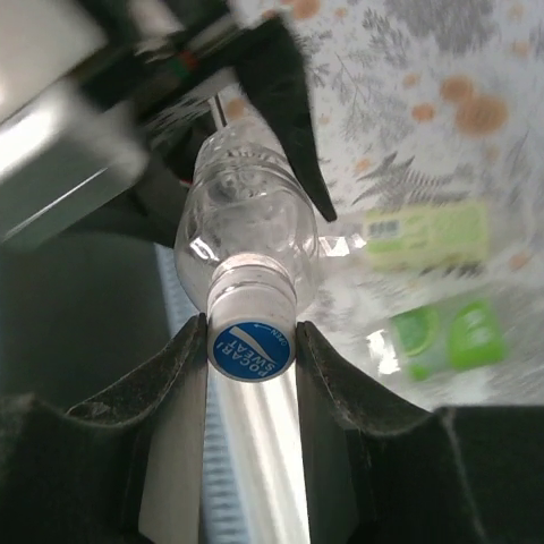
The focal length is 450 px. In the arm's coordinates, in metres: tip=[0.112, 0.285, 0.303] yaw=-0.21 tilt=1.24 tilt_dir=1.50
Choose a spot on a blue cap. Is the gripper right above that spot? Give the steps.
Blue cap: pixel (249, 351)
Where the gripper would land: (254, 327)
Error right in the image ~ 0.004 m
Error up in the image ~ -0.010 m
Image right, in the arm's axes = (cos(yaw), sin(yaw)) = (cos(-0.21), sin(-0.21)) = (0.978, -0.208)
Image up, in the arm's axes = (-sin(yaw), cos(yaw)) = (0.208, 0.978)
Move = error right * image right + error up * image up = 0.004 * (0.978, -0.208) + (-0.010) * (0.208, 0.978) = (0.002, -0.011) m
New position = tip + move = (0.112, 0.285) + (0.002, -0.011) = (0.114, 0.274) m
Distance to move = sqrt(0.002**2 + (-0.011)**2) = 0.011 m
Lined up (within 0.02 m)? 0.011 < 0.02, so yes
